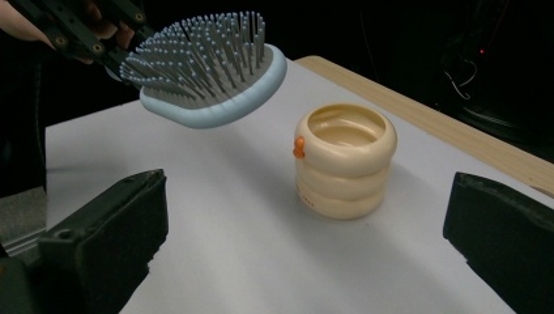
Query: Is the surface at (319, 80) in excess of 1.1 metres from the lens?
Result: No.
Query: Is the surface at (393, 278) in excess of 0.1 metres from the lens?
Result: Yes.
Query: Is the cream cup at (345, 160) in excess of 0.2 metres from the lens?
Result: Yes.
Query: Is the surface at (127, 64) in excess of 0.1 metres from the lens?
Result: Yes.
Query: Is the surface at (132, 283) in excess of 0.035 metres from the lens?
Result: Yes.
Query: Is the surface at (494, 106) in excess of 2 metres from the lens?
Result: No.
